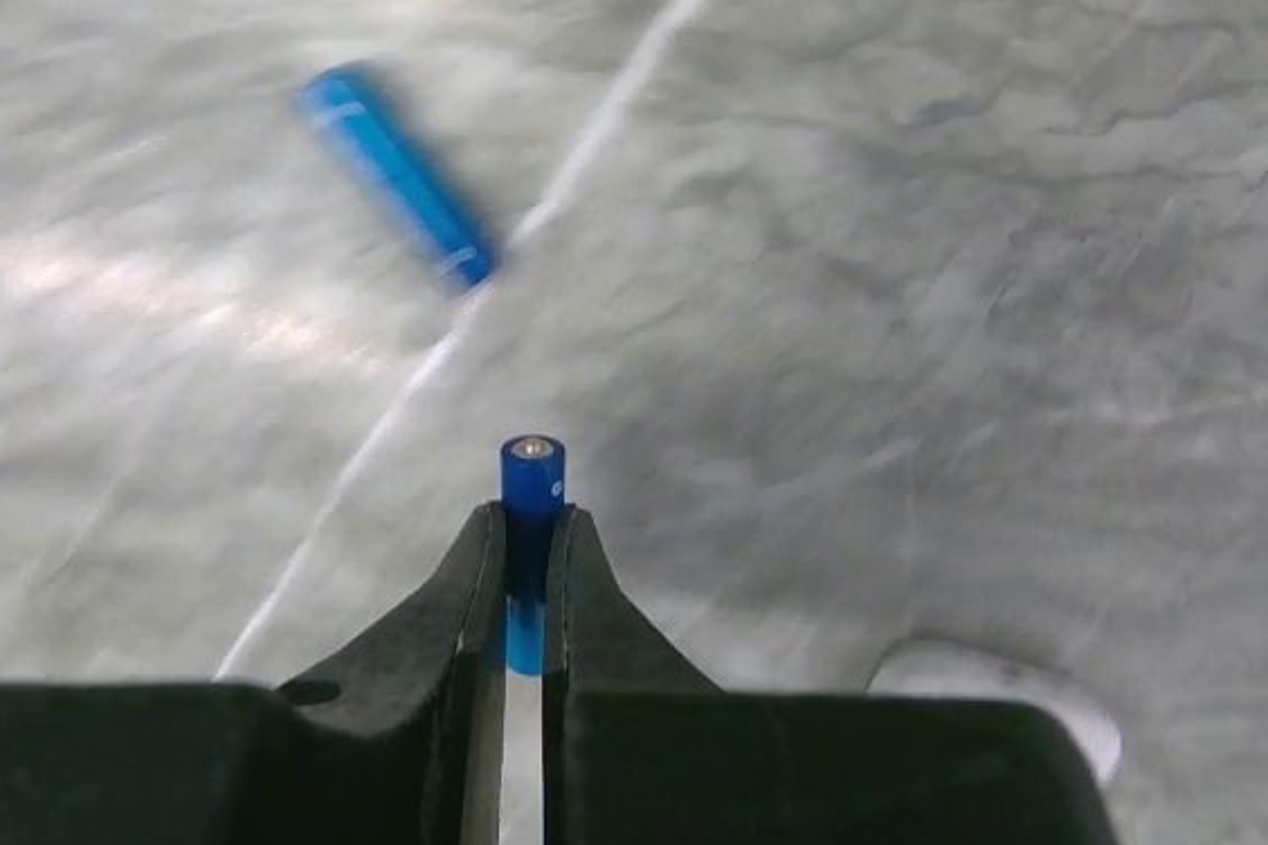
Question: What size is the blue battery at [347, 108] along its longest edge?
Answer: About 4.3 centimeters.

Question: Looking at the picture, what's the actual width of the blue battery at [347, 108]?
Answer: About 1.2 centimeters.

